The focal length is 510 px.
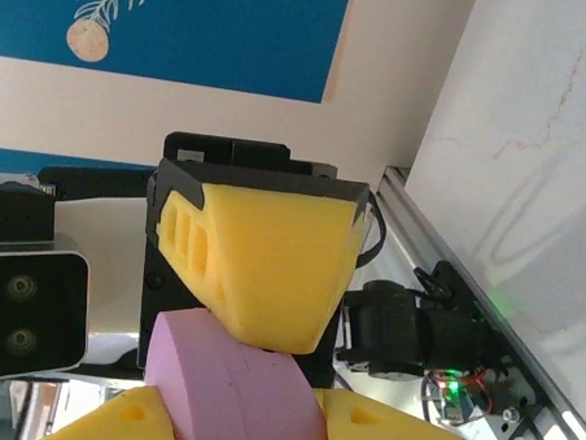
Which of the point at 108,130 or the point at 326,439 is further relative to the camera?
the point at 108,130

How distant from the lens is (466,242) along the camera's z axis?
0.573 m

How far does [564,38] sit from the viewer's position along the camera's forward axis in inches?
18.42

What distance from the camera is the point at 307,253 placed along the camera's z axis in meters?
0.104

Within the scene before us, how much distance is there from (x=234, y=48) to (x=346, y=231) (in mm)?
578

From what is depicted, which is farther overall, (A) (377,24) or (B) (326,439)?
(A) (377,24)

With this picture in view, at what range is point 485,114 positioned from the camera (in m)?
0.564

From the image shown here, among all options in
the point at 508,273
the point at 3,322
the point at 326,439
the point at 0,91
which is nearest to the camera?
the point at 326,439

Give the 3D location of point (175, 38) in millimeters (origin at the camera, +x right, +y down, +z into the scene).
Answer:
(-145, -224, 621)

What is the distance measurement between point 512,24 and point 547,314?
0.291 metres

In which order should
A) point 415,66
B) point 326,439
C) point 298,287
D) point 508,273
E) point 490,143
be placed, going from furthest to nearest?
point 415,66
point 490,143
point 508,273
point 298,287
point 326,439

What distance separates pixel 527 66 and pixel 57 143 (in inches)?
22.26

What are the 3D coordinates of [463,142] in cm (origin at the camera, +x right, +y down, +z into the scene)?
(19.2, -8.8, 59.8)

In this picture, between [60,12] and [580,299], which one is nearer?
[580,299]

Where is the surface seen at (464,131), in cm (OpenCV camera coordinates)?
(19.4, -10.0, 59.7)

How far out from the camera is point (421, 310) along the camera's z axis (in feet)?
1.633

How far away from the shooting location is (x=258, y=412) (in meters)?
0.075

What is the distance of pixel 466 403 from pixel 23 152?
24.59 inches

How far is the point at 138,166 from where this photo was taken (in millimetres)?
702

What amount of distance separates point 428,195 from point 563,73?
0.228m

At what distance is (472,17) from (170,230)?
574 millimetres

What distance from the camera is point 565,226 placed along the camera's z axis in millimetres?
444

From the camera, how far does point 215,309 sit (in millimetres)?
100
